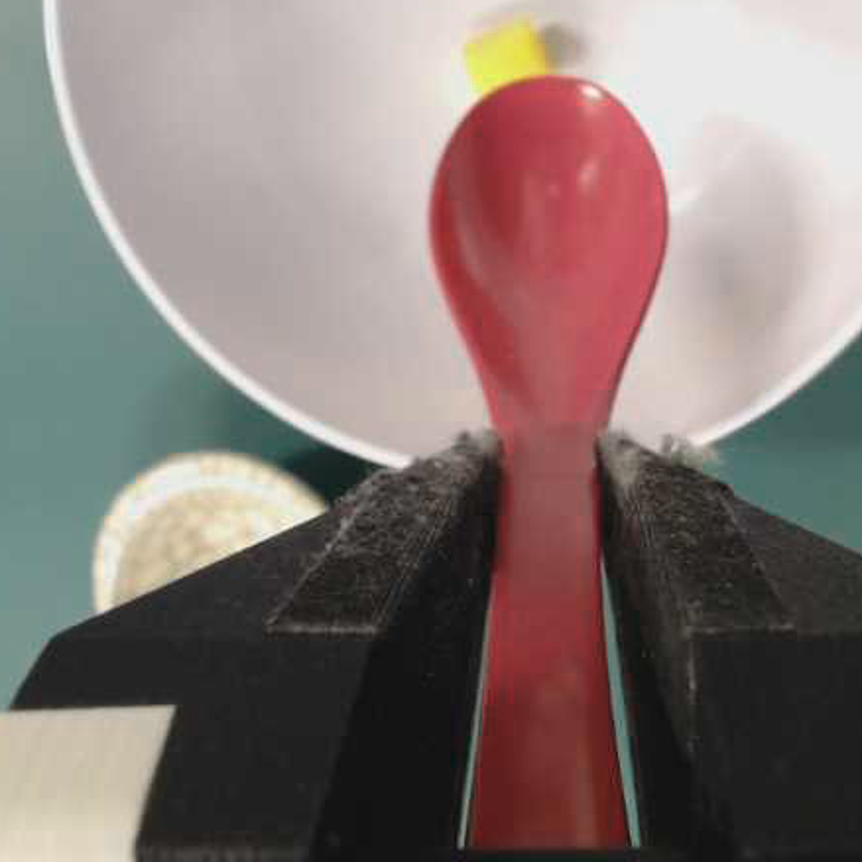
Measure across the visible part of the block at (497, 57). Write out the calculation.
Physical span ≈ 1.5 cm
Endpoints: (467, 69), (545, 40)
Apparent span = √((545 - 467)² + (69 - 40)²) = 83 px
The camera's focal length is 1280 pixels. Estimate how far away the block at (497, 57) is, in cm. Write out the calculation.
Depth = focal length · physical span / apparent span = 1280 · 1.5 / 83 = 23.1 cm
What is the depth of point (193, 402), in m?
0.301
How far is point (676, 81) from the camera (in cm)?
24.7
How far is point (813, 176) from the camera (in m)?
0.223
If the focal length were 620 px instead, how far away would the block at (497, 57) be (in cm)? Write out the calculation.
Depth = focal length · physical span / apparent span = 620 · 1.5 / 83 = 11.2 cm
